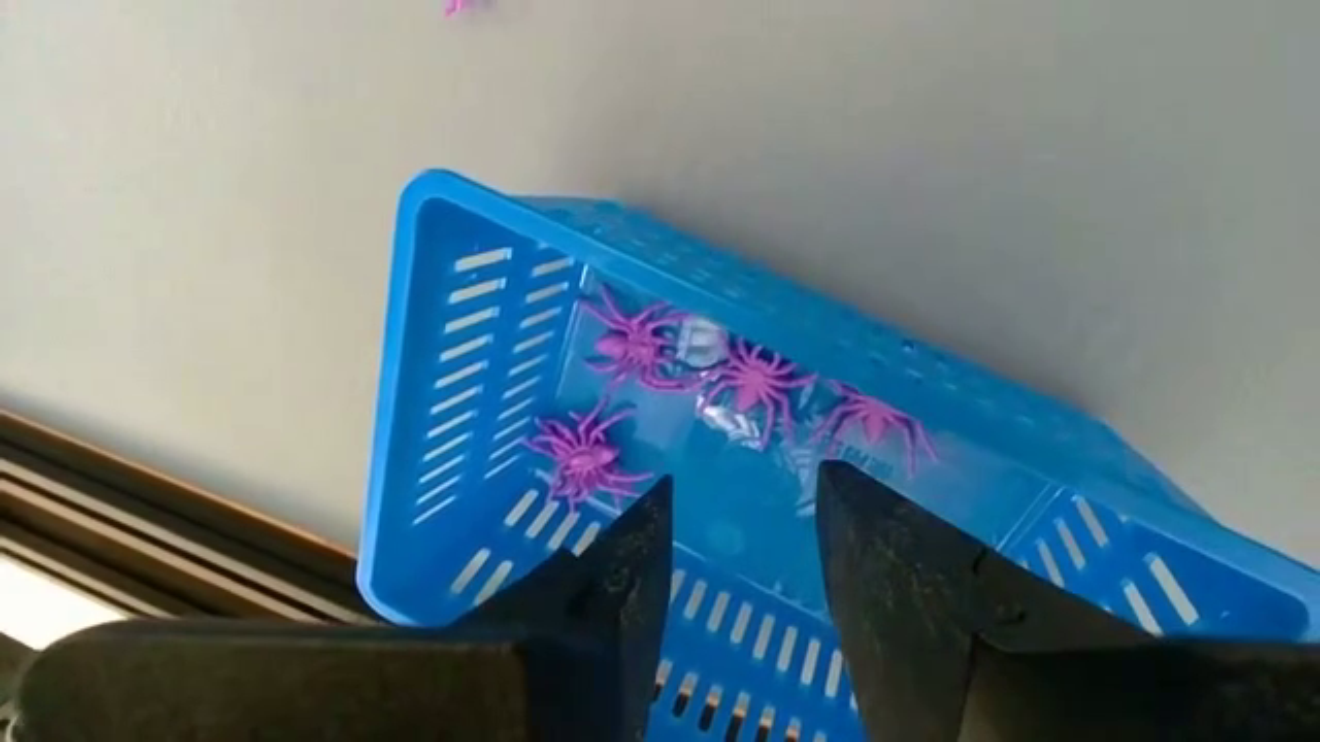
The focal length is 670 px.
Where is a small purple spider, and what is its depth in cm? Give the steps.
Location: (753, 374)
Edges: (713, 375), (791, 410)
Size in pixels = √((791 − 713)² + (410 − 375)²) = 85 px
Real size ≈ 2.1 cm
Distance = focal length × real size / size in pixels = 670 × 2.1 / 85 = 16.6 cm
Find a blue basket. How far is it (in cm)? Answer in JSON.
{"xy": [446, 460], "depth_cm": 16.2}
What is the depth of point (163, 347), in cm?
24.1
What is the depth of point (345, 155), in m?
0.181
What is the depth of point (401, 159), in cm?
17.6
